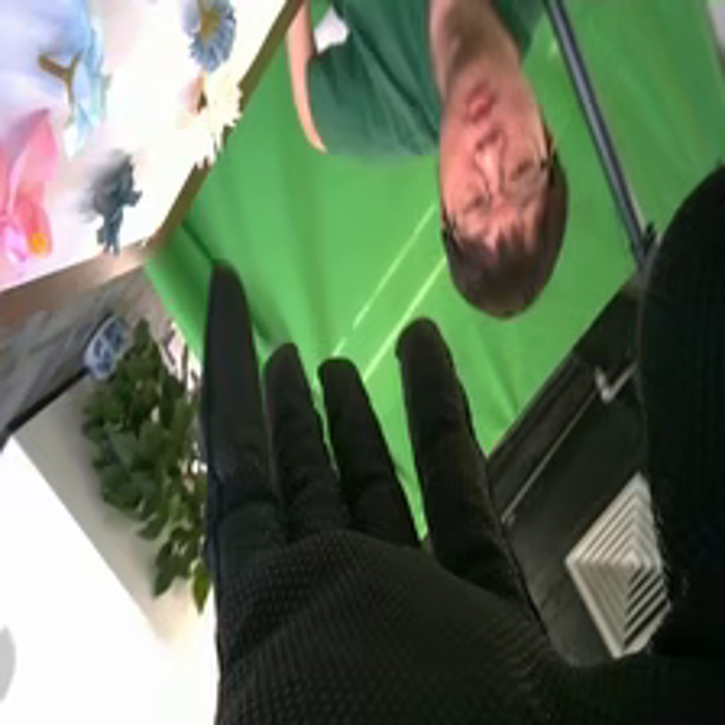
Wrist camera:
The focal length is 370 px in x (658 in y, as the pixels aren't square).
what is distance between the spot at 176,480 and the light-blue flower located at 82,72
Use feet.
Around 9.2 ft.

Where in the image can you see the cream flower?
211,111

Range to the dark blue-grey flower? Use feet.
It's about 0.9 ft away.

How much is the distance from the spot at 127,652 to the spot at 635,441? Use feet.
They're about 10.5 ft apart.

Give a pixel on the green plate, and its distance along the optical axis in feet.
No green plate in view, so I can't say.

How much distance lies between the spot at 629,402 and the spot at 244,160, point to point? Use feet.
roughly 7.5 ft

